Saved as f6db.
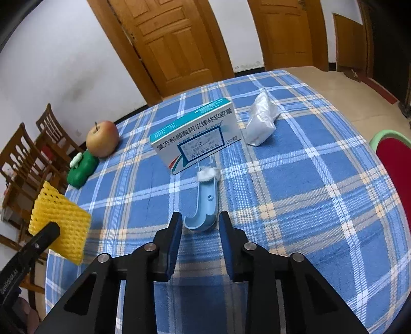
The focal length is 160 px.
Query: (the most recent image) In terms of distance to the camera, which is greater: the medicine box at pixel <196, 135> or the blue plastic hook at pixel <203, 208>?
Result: The medicine box
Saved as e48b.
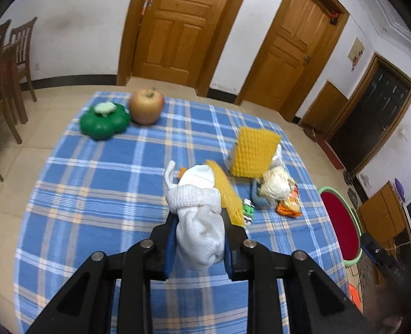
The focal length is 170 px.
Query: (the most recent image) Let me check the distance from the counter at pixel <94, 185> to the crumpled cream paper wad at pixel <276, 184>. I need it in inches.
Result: 9.8 in
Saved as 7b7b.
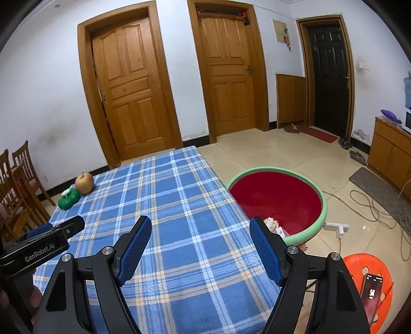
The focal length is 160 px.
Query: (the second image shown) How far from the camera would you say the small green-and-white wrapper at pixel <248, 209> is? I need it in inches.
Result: 8.7 in
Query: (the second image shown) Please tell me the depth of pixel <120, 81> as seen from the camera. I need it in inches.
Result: 55.4 in
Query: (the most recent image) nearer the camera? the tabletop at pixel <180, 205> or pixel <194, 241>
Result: Pixel <194, 241>
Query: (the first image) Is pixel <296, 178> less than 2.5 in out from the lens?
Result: No
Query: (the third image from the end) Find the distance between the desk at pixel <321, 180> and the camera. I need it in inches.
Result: 4.5 in
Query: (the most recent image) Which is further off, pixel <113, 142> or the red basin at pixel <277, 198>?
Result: Pixel <113, 142>
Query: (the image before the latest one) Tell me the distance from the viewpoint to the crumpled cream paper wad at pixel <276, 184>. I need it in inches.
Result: 8.7 in
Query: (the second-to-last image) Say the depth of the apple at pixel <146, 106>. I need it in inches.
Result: 10.3 in
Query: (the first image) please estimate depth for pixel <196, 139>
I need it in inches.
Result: 6.2 in
